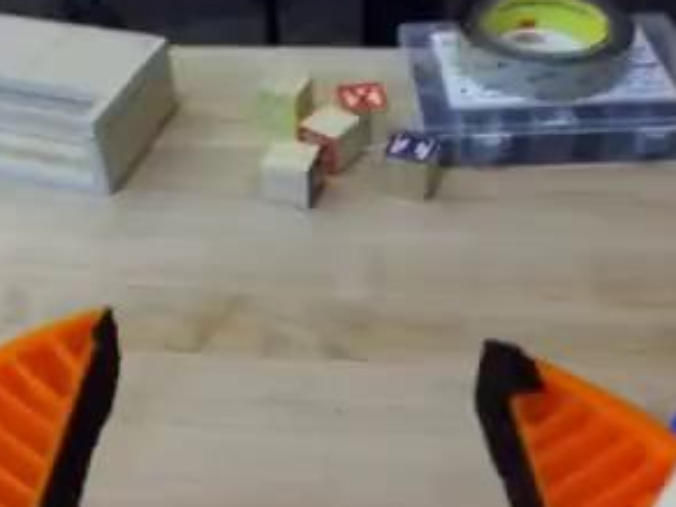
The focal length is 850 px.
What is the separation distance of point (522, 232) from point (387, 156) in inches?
3.66

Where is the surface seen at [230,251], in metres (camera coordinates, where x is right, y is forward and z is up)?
(-0.065, 0.505, 0.001)

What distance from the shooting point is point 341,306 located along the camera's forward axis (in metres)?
0.472

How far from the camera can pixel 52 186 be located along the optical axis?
548 millimetres

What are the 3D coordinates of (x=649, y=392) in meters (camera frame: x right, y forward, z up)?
(0.155, 0.432, -0.070)

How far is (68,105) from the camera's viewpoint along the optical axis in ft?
1.781

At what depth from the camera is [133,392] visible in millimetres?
428

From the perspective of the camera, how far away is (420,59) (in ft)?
1.964

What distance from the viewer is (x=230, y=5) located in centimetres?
256.4

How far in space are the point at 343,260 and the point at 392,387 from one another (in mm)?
96

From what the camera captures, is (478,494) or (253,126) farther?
(253,126)

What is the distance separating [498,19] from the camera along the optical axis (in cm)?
59.4

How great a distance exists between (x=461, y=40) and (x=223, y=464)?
328mm

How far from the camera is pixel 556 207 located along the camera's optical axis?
53.3 centimetres

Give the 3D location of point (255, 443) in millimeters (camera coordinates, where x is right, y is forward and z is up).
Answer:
(-40, 407, -93)

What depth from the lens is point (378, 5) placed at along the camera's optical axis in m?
1.594

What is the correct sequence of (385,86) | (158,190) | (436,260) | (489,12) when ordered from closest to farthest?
(436,260) → (158,190) → (489,12) → (385,86)

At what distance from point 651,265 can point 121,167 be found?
329 millimetres

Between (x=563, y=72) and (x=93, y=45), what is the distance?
310 millimetres

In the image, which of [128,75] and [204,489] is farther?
[128,75]

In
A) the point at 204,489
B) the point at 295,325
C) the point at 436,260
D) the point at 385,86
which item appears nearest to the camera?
the point at 204,489

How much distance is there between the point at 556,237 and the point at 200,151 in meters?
0.239
